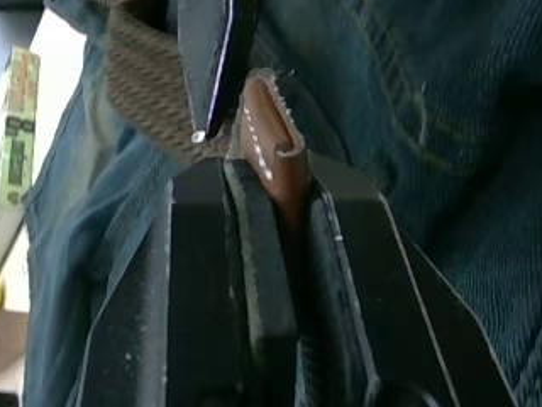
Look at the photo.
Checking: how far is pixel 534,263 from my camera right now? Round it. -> Roughly 13 centimetres
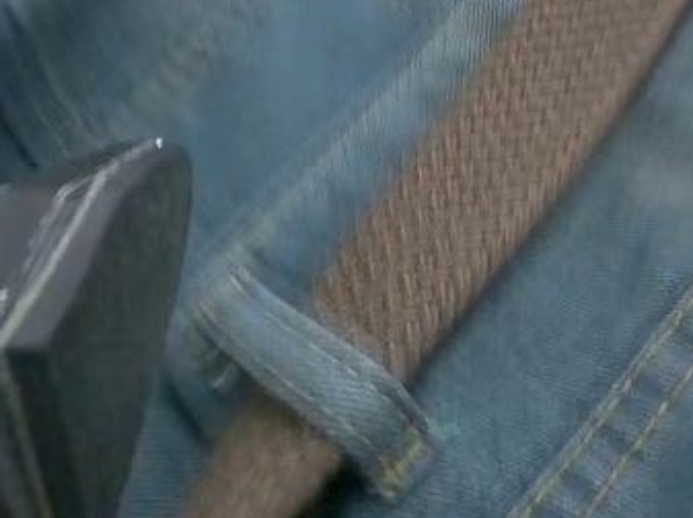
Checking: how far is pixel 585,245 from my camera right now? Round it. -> Roughly 16 centimetres
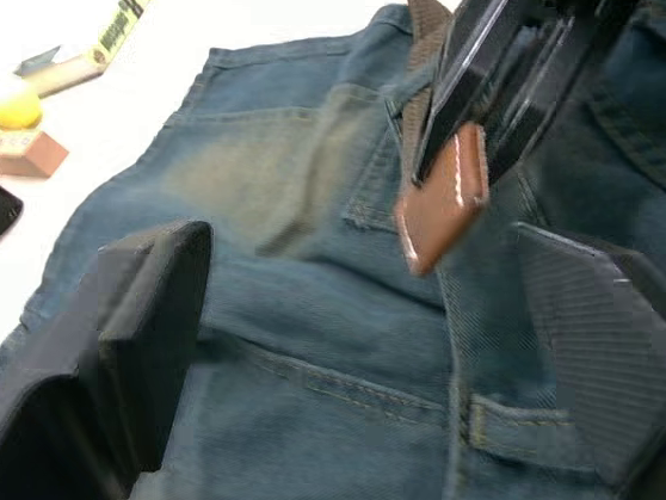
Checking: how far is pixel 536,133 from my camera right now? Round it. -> Roughly 11 centimetres
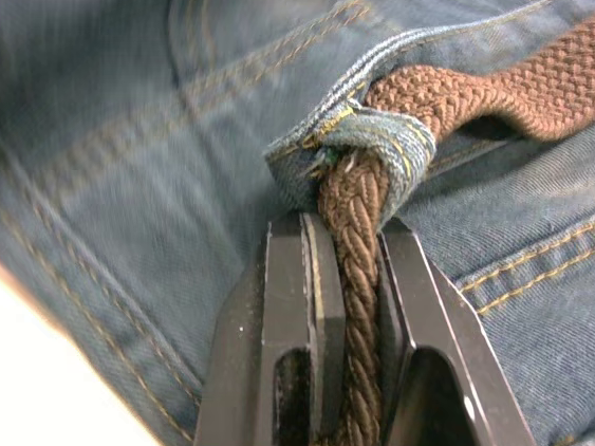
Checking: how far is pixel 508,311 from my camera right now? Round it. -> Roughly 10 centimetres
